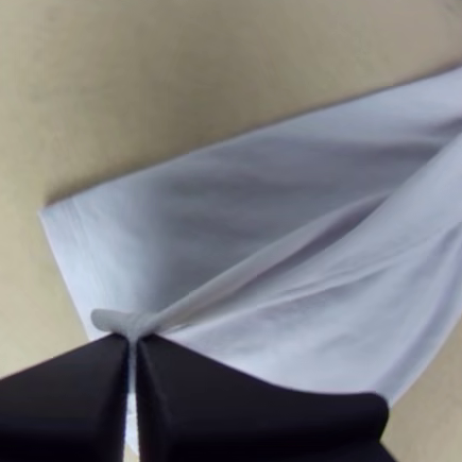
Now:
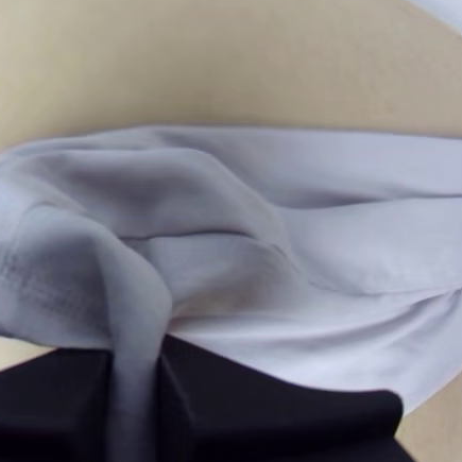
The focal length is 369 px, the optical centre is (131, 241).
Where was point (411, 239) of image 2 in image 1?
hidden
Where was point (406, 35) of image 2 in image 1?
[193, 11]
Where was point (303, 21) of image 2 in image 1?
out of view
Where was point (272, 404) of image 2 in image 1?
on the gripper
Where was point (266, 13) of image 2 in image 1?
out of view
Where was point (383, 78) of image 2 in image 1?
[132, 121]
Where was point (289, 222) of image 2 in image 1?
out of view
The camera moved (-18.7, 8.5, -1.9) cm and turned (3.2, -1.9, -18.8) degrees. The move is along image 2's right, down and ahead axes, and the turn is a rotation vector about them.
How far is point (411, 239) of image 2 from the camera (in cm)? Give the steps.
Same point in image 1: hidden, so can't triangulate
Estimated depth ≈ 20.1 cm
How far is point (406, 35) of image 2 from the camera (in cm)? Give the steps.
Same point in image 1: (193, 11)
Lens distortion: too large to triangulate
Estimated depth ≈ 26.3 cm
